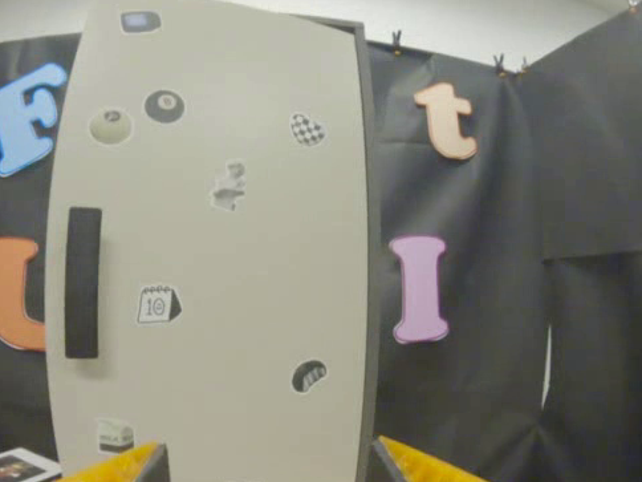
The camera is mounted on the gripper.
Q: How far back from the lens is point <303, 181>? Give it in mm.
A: 485 mm
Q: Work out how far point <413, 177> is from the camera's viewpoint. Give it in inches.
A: 47 in
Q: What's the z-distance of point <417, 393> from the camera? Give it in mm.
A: 1077 mm
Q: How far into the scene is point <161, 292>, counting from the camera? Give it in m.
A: 0.38 m
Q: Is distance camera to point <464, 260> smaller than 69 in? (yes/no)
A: Yes
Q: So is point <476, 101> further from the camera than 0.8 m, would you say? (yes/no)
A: Yes
